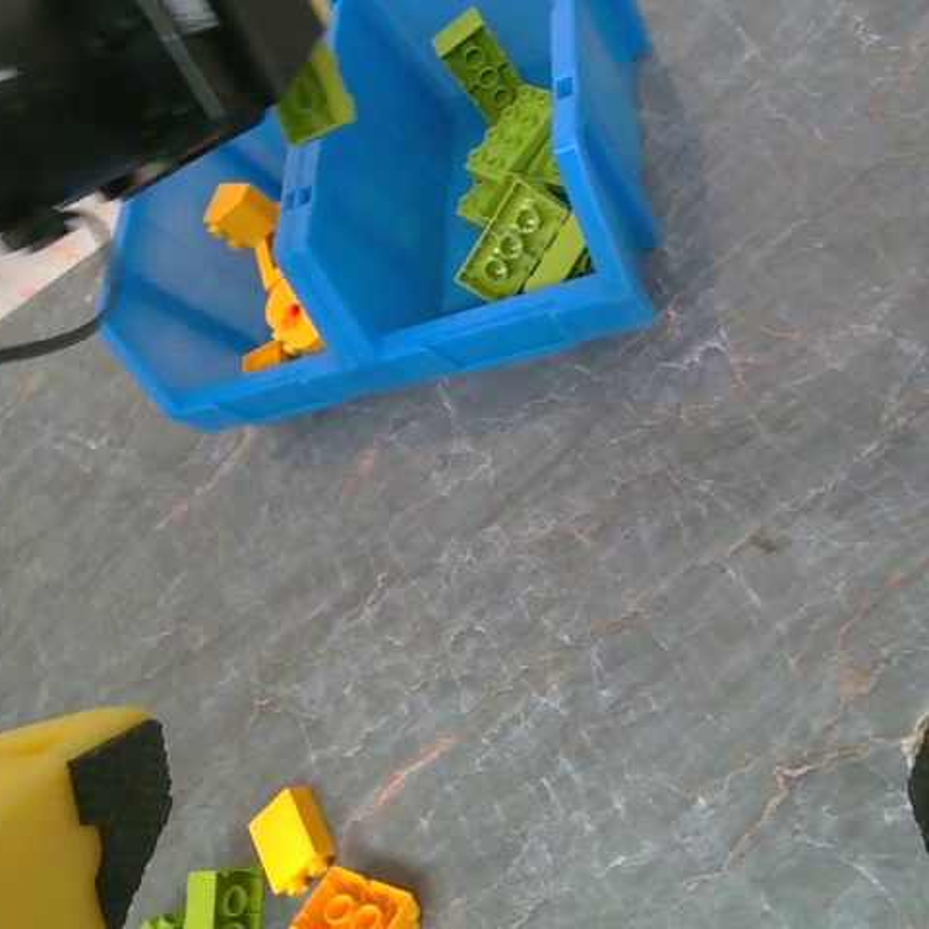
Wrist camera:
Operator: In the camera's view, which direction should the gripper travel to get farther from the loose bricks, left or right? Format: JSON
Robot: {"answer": "right"}
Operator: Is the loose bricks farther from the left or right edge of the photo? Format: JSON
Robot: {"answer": "right"}
